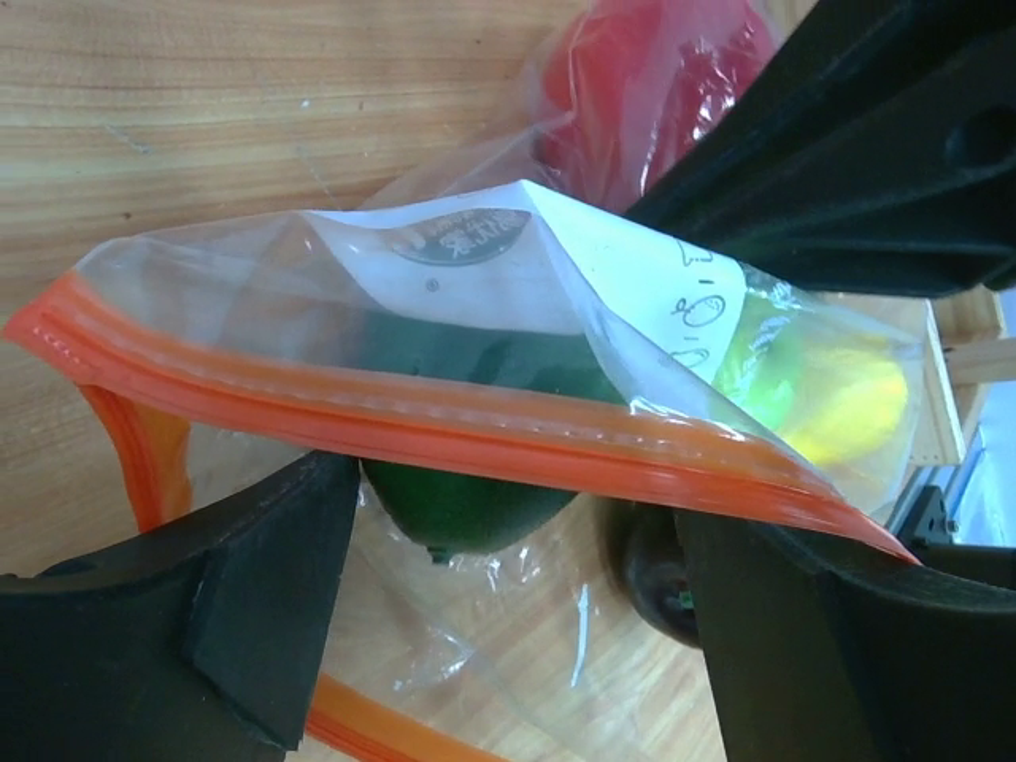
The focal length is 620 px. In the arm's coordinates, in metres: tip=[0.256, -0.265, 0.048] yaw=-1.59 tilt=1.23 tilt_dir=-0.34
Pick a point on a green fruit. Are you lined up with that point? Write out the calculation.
Green fruit: pixel (453, 515)
Spot straight below the gripper: (422, 473)
Offset right in the image ≈ -0.026 m, after correcting for the viewing angle (in raw pixels, the point is right of the landing spot)
Offset up in the image ≈ -0.013 m
Image right, in the arm's axes = (cos(yaw), sin(yaw)) = (cos(-1.59), sin(-1.59)) = (-0.019, -1.000)
Image up, in the arm's axes = (-sin(yaw), cos(yaw)) = (1.000, -0.019)
Move = offset right * image right + offset up * image up = -0.026 * (-0.019, -1.000) + (-0.013) * (1.000, -0.019) = (-0.013, 0.026) m
New position = tip + move = (0.256, -0.265) + (-0.013, 0.026) = (0.243, -0.239) m
Length of the move = sqrt((-0.013)^2 + 0.026^2) = 0.029 m
Lined up (within 0.02 m)? 0.029 >= 0.02, so no
